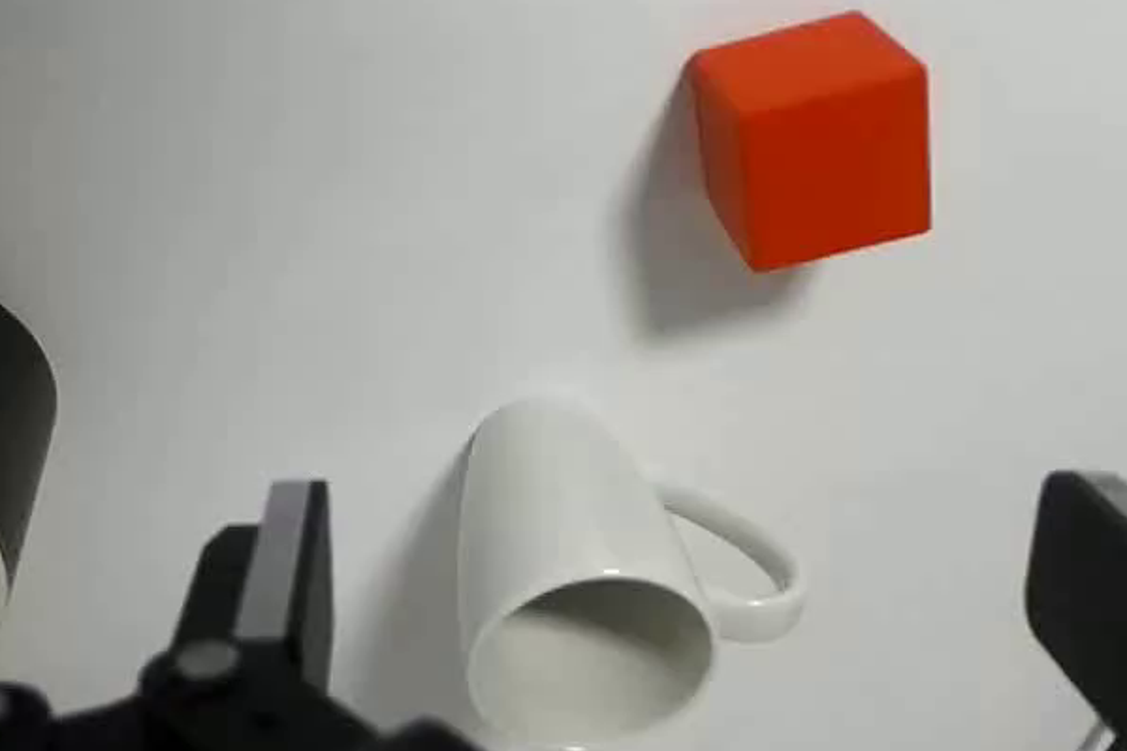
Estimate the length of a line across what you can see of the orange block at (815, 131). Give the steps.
True span ~ 6.4 cm
Opposite edges: (790, 29), (845, 250)
Span in the image = sqrt((845 - 790)**2 + (250 - 29)**2) = 228 px
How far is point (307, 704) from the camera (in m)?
0.108
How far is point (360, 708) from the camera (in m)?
0.504
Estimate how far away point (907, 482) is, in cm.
46.2
